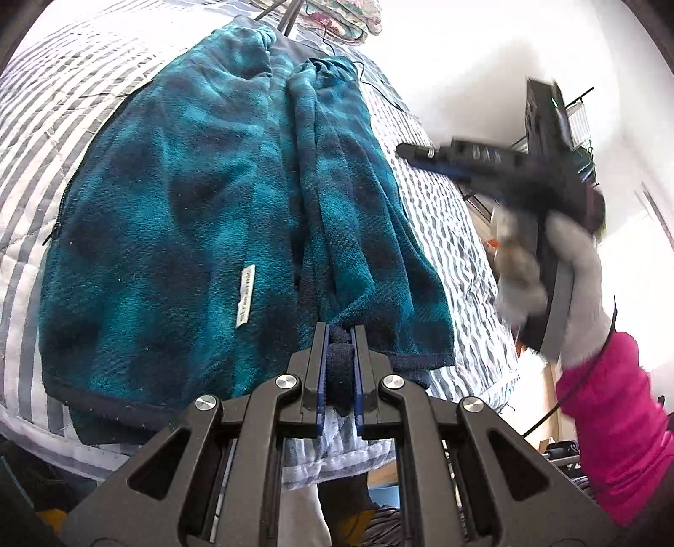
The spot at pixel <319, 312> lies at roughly 13.6 cm from the camera.
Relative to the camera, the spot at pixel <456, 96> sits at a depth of 158.2 cm.
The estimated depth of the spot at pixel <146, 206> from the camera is 10.2 cm.
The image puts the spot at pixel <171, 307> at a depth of 9.5 cm.
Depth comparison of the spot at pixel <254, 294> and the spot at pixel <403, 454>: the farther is the spot at pixel <254, 294>.
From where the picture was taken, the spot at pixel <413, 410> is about 6.3 cm away.
